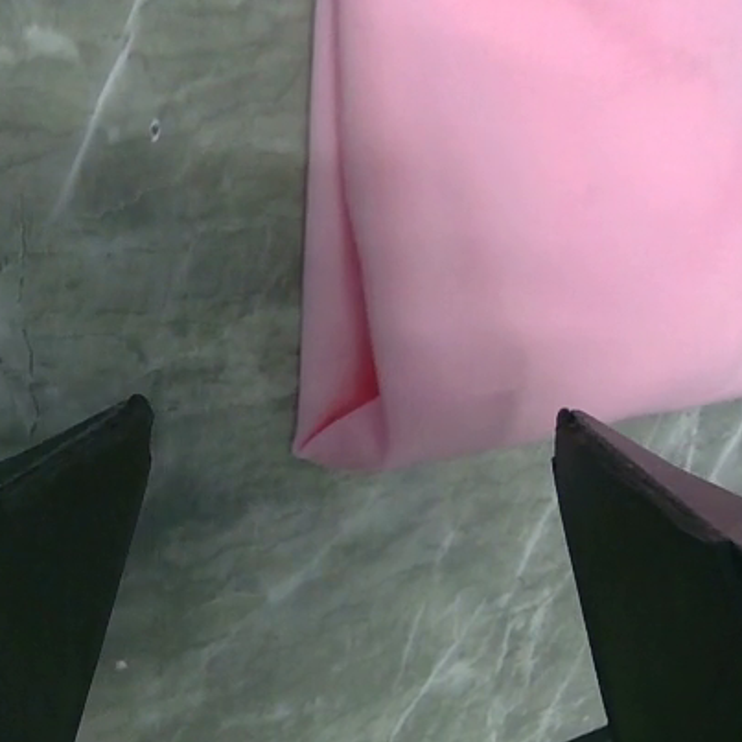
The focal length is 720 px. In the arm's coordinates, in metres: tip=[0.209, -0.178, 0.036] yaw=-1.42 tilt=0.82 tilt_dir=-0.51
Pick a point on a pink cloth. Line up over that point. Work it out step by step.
Pink cloth: pixel (615, 118)
Going straight down, the gripper lands at: (291, 384)
Offset right in the image ~ 0.081 m
Offset up in the image ~ 0.062 m
Image right, in the arm's axes = (cos(yaw), sin(yaw)) = (cos(-1.42), sin(-1.42)) = (0.150, -0.989)
Image up, in the arm's axes = (-sin(yaw), cos(yaw)) = (0.989, 0.150)
Move = offset right * image right + offset up * image up = 0.081 * (0.150, -0.989) + 0.062 * (0.989, 0.150) = (0.073, -0.071) m
Target = tip + move = (0.209, -0.178) + (0.073, -0.071) = (0.282, -0.249) m
Distance to move = sqrt(0.073**2 + (-0.071)**2) = 0.102 m
Lined up before the move (within 0.02 m)? 0.102 >= 0.02, so no
